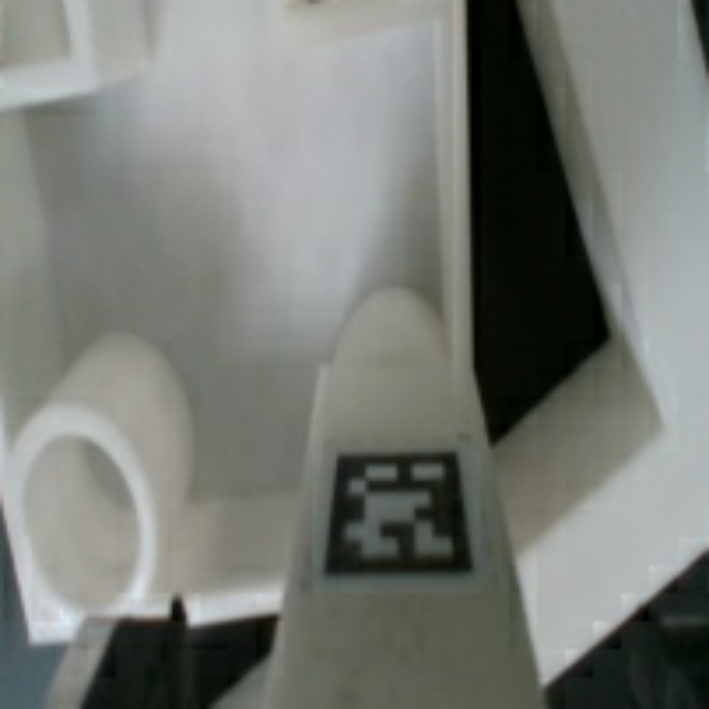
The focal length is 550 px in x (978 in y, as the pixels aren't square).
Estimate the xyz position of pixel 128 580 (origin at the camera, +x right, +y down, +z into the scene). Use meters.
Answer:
(-0.051, 0.029, 0.128)

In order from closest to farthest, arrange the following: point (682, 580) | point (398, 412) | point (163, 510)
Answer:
point (398, 412), point (163, 510), point (682, 580)

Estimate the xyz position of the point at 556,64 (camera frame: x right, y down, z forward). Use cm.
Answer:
(4.0, -3.2, 10.8)

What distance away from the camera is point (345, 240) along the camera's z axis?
13.5cm

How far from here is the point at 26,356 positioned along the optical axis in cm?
12.7

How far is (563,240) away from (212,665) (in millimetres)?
117

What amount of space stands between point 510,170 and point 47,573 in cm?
11.8

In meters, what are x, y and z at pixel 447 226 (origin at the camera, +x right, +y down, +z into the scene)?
(0.020, -0.016, 0.120)

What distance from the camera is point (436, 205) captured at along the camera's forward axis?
13.2cm

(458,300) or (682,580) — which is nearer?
(458,300)

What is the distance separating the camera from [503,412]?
0.142 m

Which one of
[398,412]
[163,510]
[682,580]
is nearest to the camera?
[398,412]

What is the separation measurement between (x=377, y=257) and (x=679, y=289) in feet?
0.213

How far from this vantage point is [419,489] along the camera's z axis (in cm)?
8.6

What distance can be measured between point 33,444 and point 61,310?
0.086 ft

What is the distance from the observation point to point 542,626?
123mm

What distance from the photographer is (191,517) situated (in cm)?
14.4

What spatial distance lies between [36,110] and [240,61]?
0.047m

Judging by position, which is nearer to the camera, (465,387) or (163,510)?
(465,387)

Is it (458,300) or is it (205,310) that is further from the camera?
(205,310)

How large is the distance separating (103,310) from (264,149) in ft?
0.154

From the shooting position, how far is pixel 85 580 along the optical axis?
13.0 centimetres

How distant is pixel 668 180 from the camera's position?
103 millimetres
